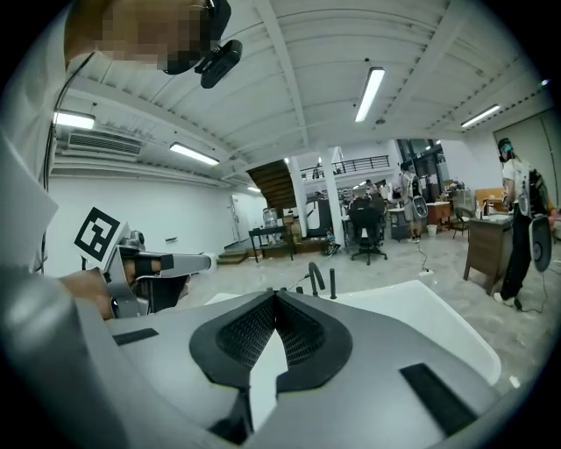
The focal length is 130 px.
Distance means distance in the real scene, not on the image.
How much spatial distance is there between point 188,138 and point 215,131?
51.6cm

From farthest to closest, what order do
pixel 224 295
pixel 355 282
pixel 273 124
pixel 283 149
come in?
pixel 283 149
pixel 273 124
pixel 355 282
pixel 224 295

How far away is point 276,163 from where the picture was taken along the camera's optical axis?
12.536 feet

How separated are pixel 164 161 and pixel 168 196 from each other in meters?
0.81

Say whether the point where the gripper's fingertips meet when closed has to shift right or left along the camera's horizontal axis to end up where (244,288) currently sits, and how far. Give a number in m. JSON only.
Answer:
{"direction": "left", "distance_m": 0.571}

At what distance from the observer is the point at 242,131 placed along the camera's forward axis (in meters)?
2.20

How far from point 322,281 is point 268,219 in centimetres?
402.4

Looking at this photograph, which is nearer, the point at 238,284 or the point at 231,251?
the point at 238,284

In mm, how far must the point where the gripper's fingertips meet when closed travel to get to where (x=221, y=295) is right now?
1065

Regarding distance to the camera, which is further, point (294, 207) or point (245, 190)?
point (245, 190)

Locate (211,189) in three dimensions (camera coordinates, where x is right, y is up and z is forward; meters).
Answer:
(-2.172, 1.105, 3.962)

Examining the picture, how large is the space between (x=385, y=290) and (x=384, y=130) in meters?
4.01

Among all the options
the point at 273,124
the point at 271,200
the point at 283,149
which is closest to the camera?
the point at 273,124

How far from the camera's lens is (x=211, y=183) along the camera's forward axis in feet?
12.30

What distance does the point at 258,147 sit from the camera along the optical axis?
115.50 inches

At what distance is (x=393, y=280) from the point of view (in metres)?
1.38

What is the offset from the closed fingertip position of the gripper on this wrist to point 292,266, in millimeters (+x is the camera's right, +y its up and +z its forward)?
(297, -833, 2566)

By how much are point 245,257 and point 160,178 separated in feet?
9.73

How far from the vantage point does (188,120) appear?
1504 millimetres

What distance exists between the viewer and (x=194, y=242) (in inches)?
121.04

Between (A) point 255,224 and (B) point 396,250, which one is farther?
(A) point 255,224

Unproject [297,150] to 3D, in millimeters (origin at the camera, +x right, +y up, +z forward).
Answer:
(492, 1890, 3124)

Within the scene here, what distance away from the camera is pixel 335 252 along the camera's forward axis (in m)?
2.90

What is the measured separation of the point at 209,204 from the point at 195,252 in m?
1.52

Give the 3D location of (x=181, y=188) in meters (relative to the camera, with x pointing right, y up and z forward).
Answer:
(-2.506, 0.897, 2.892)

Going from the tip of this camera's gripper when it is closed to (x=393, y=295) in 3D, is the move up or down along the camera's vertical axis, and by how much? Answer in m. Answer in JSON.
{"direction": "down", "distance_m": 0.358}

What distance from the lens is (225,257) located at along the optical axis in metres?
3.70
